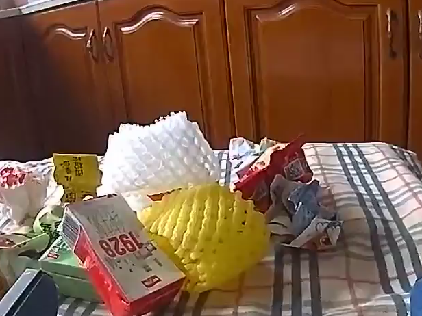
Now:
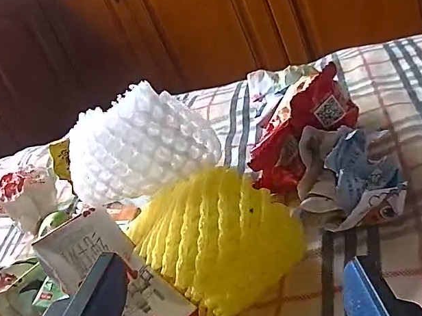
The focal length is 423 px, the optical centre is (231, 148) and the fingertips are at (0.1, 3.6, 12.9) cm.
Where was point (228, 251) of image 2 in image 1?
[221, 235]
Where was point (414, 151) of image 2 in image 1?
[347, 212]
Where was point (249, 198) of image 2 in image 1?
[241, 205]
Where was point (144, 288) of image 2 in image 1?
[147, 256]
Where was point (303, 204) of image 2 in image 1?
[266, 226]
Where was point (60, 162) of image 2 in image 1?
[62, 169]
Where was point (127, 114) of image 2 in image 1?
[169, 128]
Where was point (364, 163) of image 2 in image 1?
[315, 204]
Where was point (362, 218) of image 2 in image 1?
[307, 241]
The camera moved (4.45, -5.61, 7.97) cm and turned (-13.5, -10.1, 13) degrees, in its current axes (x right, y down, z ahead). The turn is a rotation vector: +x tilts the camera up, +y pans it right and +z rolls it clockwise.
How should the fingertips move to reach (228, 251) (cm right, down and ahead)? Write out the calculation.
In image 1: (221, 235)
Lens distortion: small
Without the rotation = (221, 235) rotated by (13.5, 10.1, -13) degrees = (304, 127)
Parallax in y = 127 − 251 = -124 px
Pixels from centre = 127 − 148 = -21 px
Depth = (focal length × move down − pixels from centre × move ahead) / parallax = (423 × (-5.61) − (-21) × 7.97) / (-124) = (-2373.03 − (-167.37)) / (-124) = -2205.66 / (-124) = 17.8 cm
Right of the camera = (x − centre x) × depth / focal length = (228 − 231) × 17.8 / 423 = -0.1 cm
Down from the camera = (y − centre y) × depth / focal length = (251 − 148) × 17.8 / 423 = 4.3 cm
Offset = (right, down, depth) − fingertips = (-0.1, 4.3, 17.8) − (0.1, 3.6, 12.9) = (-0.2, 0.7, 4.9) cm
Between the fingers? no
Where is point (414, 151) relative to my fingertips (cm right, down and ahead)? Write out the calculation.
In image 1: (347, 212)
Lens distortion: large, but it mostly cancels out here
Without the rotation = (347, 212) rotated by (13.5, 10.1, -13) degrees = (433, 75)
Parallax in y = 75 − 151 = -76 px
Pixels from centre = 75 − 148 = -73 px
Depth = (focal length × move down − pixels from centre × move ahead) / parallax = (423 × (-5.61) − (-73) × 7.97) / (-76) = (-2373.03 − (-581.81)) / (-76) = -1791.22 / (-76) = 23.6 cm
Right of the camera ≈ 11.0 cm
Down from the camera ≈ 0.2 cm
Offset = (right, down, depth) − fingertips = (11.0, 0.2, 23.6) − (0.1, 3.6, 12.9) = (10.9, -3.4, 10.7) cm
Between the fingers? no
